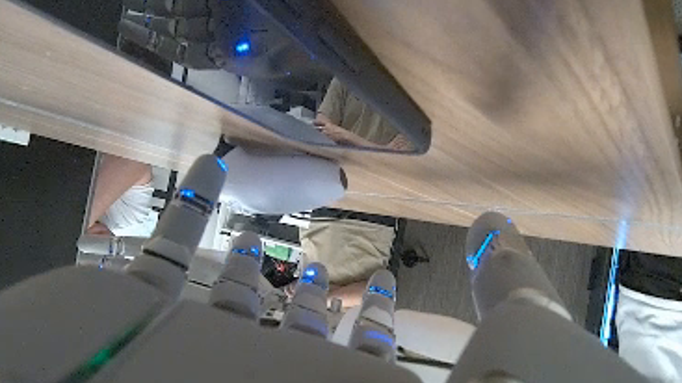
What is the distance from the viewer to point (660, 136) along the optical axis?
14.8cm

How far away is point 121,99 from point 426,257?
6.621ft

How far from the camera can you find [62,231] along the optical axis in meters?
0.855

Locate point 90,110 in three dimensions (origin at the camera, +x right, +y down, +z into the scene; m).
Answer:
(-0.190, -0.055, 0.346)

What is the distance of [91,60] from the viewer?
21.1cm

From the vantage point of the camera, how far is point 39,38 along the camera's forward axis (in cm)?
19.8

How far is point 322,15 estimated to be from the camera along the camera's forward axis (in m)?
0.114

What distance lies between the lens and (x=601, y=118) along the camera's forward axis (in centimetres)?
14.3

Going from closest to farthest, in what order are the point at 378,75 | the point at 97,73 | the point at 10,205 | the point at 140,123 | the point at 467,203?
the point at 378,75 → the point at 97,73 → the point at 140,123 → the point at 467,203 → the point at 10,205

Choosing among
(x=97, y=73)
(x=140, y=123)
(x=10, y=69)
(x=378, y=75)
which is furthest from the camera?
(x=140, y=123)

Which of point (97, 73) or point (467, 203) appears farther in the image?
point (467, 203)

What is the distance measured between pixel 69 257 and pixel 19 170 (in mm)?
172

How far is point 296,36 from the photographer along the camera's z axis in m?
0.114

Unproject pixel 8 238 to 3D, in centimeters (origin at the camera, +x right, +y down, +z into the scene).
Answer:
(-60.6, 8.6, 82.5)

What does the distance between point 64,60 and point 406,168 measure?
199mm

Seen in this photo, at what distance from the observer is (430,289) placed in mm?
2166

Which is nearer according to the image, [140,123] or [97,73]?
[97,73]

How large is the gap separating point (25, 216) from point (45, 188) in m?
0.058

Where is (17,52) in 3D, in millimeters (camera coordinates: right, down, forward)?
(-155, -61, 226)

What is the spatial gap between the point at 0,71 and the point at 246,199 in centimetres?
15.4

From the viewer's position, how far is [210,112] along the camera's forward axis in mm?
264

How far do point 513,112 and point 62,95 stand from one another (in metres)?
0.300

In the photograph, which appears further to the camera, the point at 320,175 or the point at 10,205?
the point at 10,205
